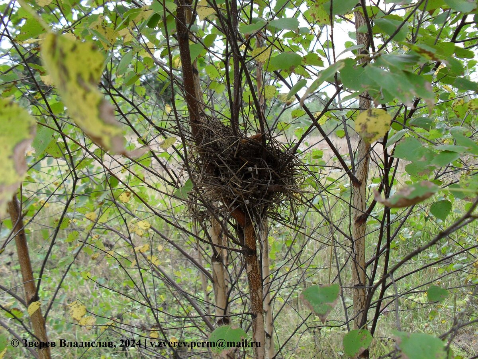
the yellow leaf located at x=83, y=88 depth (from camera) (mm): 168
